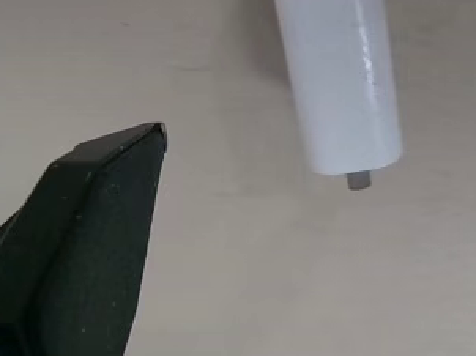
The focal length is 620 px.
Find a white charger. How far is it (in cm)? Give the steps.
Location: (339, 51)
Opposite edges: (289, 71), (391, 51)
Size in pixels = √((391 - 289)² + (71 - 51)²) = 104 px
True size ≈ 2.3 cm
Distance = focal length · true size / size in pixels = 620 · 2.3 / 104 = 13.7 cm
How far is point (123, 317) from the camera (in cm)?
8.2
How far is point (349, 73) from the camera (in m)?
0.140
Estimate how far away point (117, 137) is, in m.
0.093
